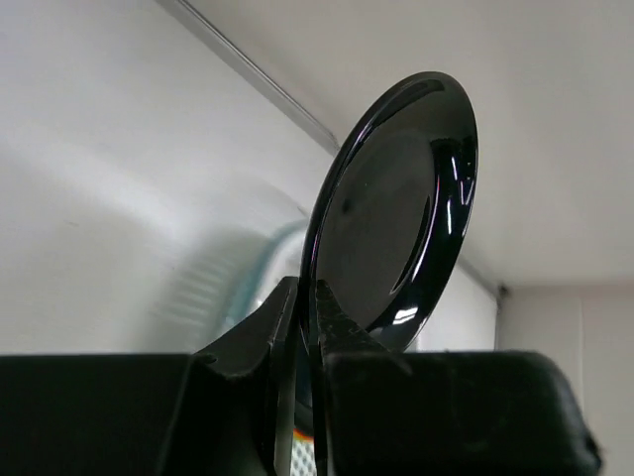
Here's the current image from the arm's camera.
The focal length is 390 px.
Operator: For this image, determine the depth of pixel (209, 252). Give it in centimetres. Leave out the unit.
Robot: 37.5
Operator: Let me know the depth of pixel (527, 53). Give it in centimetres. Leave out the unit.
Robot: 36.6
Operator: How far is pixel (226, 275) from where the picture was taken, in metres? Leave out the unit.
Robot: 0.384
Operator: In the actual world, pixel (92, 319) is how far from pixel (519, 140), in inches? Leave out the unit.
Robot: 19.1
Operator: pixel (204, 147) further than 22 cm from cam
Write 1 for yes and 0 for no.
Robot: 1
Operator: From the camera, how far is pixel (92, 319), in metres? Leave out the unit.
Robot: 0.297
